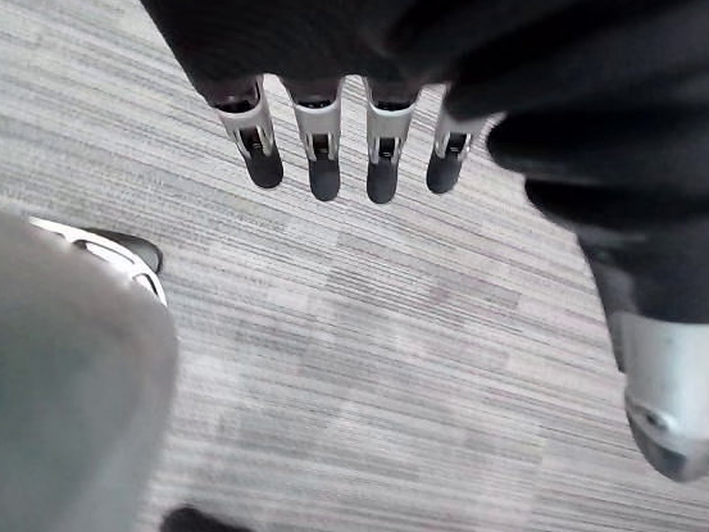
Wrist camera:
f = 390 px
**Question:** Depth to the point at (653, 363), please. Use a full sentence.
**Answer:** The point at (653, 363) sits 0.083m from the camera.

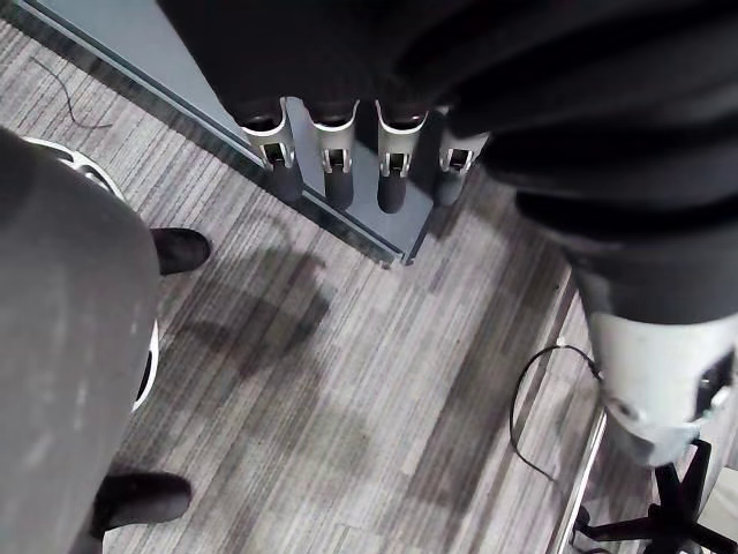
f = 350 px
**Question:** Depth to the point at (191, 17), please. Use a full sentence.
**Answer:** The point at (191, 17) sits 0.065m from the camera.

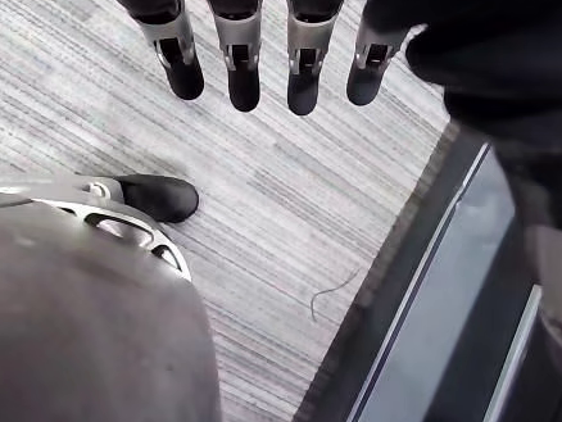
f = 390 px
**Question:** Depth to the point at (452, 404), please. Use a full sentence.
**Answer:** The point at (452, 404) sits 0.546m from the camera.

